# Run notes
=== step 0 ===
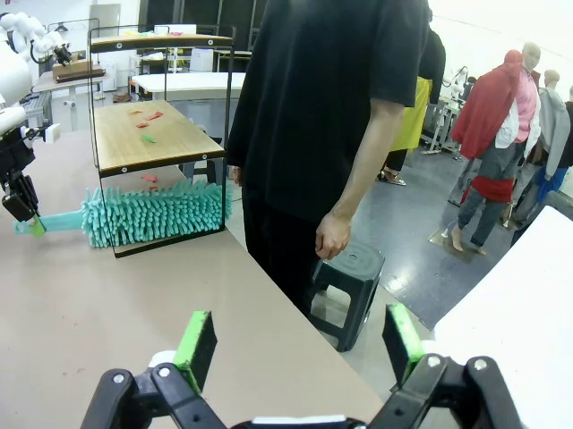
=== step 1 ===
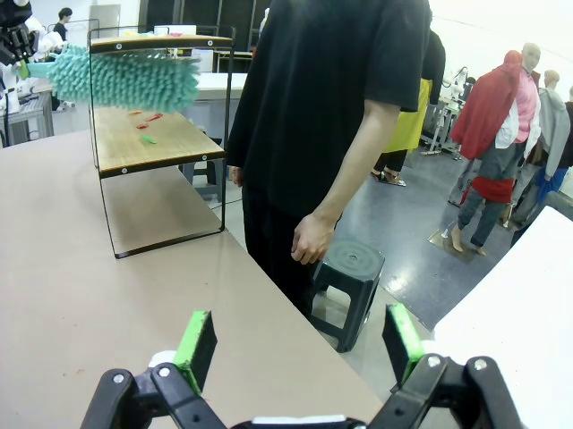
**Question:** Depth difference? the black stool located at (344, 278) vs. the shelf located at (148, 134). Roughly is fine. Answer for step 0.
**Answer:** 0.7 meters

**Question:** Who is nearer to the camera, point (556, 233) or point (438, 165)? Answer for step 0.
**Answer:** point (556, 233)

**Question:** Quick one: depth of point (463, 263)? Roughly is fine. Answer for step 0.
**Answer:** 2.2 meters

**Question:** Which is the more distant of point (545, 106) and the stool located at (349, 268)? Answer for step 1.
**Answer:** point (545, 106)

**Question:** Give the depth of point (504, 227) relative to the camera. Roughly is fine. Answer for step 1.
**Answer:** 2.8 meters

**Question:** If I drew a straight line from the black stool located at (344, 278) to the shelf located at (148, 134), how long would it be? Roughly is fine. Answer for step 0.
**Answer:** 0.9 meters

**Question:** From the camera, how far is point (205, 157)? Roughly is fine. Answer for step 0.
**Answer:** 0.5 meters

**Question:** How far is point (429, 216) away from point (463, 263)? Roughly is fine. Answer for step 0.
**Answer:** 0.6 meters

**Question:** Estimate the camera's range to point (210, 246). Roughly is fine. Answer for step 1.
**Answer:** 0.6 meters

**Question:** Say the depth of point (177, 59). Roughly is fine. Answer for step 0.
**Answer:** 4.5 meters

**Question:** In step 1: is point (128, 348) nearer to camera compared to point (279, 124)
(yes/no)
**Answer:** yes

